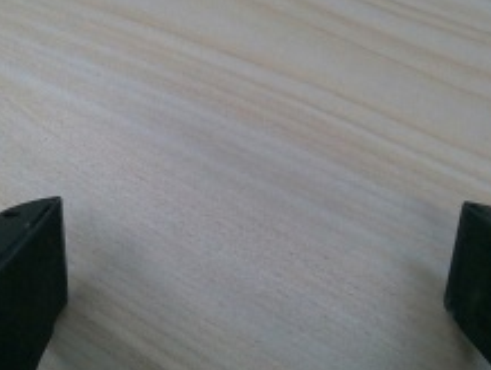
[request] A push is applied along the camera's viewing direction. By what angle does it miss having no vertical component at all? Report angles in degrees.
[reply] 61°
